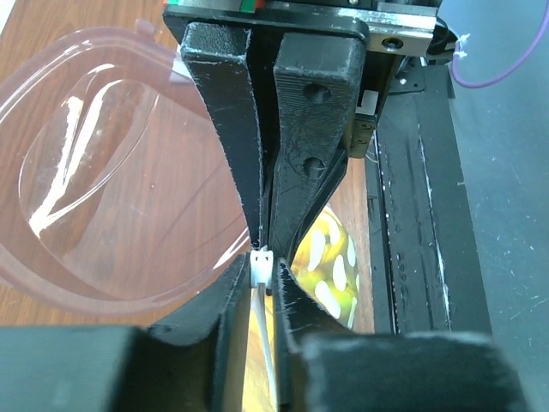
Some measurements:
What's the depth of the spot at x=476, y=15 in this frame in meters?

0.568

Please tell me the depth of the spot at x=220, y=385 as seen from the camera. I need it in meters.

0.074

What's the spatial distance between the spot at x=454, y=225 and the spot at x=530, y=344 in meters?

0.160

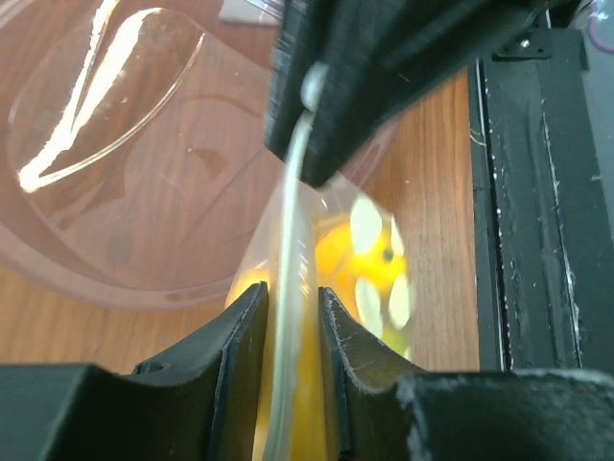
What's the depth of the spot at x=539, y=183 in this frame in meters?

0.403

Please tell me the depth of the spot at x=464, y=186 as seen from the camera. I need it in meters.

0.408

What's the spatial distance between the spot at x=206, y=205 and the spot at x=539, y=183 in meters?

0.363

